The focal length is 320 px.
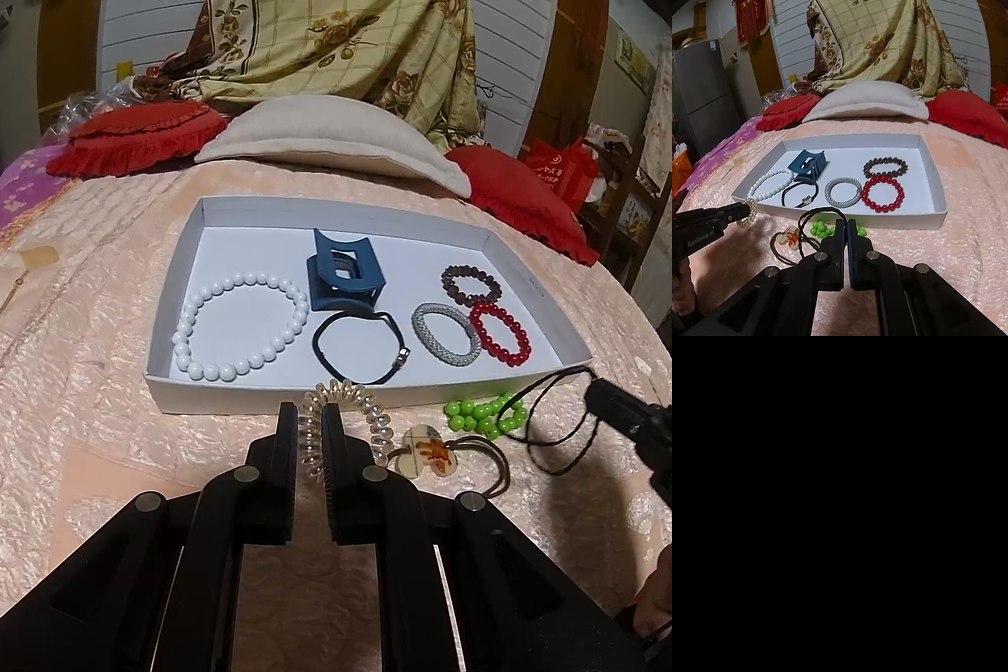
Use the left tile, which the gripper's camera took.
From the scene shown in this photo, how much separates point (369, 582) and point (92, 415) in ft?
0.554

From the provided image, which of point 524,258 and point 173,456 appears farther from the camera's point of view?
point 524,258

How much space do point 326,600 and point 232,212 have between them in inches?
12.25

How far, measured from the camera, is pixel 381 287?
0.710 ft

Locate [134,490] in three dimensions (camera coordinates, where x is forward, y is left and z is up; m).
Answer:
(0.118, 0.096, -0.076)

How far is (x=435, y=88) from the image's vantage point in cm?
78.1

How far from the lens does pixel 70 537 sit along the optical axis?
0.287ft

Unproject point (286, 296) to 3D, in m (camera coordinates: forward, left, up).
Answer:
(0.232, 0.036, 0.029)

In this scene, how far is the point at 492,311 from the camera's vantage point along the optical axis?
271 millimetres

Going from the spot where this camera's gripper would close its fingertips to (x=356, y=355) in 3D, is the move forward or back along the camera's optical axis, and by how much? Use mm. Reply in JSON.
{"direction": "forward", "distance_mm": 76}

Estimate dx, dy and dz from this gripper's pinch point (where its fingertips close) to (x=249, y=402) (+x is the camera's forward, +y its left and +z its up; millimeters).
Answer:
(23, 30, 3)

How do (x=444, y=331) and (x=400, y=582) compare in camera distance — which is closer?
(x=400, y=582)

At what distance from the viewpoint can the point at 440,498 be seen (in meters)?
0.075

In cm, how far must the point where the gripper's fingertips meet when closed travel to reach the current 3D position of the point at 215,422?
5.8

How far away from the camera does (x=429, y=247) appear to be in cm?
33.7

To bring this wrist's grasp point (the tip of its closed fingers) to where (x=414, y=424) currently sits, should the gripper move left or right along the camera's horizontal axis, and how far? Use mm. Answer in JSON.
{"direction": "right", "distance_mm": 60}

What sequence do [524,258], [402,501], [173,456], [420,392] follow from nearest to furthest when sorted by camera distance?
[402,501] < [173,456] < [420,392] < [524,258]

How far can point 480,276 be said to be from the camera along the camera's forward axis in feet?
1.022

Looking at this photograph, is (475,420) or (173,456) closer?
(173,456)

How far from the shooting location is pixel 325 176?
0.436 m

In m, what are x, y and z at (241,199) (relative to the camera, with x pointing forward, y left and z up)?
(0.276, 0.089, 0.131)

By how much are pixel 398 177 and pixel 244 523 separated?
550 mm

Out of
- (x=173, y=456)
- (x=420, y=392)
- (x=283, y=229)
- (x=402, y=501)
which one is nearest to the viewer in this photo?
(x=402, y=501)

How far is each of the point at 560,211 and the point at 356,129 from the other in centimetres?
42.9

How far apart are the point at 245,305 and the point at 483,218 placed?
1.423 feet

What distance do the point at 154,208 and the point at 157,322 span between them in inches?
7.55

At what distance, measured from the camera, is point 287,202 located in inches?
11.34
